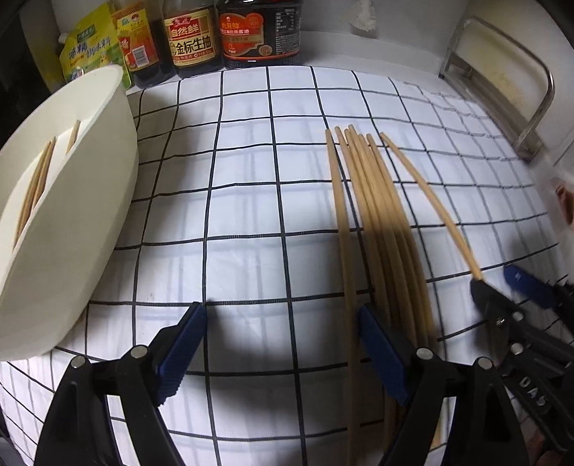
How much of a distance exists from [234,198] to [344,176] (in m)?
0.08

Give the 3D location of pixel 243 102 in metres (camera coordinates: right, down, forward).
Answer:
(-0.041, -0.126, 0.198)

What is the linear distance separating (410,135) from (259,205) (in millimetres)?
161

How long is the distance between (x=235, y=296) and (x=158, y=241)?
64 mm

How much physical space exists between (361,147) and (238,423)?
0.671 ft

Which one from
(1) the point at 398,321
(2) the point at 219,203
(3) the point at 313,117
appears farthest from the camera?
(3) the point at 313,117

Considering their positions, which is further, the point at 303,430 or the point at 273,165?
the point at 273,165

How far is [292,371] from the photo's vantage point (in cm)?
10.4

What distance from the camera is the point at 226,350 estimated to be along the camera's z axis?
0.355ft

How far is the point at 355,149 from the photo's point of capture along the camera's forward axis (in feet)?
0.57

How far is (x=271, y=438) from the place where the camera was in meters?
0.09

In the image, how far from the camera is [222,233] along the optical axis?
0.14 meters

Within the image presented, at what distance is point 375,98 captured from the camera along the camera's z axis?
0.20 metres

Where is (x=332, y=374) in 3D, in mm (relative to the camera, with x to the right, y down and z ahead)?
(24, 73, 104)

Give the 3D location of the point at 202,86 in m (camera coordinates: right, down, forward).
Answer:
(-0.086, -0.153, 0.195)

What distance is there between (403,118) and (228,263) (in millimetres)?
214

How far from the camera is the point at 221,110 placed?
19.5 cm

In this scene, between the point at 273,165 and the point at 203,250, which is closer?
the point at 203,250

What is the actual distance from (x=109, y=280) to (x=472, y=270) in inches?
10.11

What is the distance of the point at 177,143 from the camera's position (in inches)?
6.93

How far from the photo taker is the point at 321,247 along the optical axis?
13.6cm

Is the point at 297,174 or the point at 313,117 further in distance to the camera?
the point at 313,117

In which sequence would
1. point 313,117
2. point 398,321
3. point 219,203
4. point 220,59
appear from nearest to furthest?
1. point 398,321
2. point 219,203
3. point 313,117
4. point 220,59
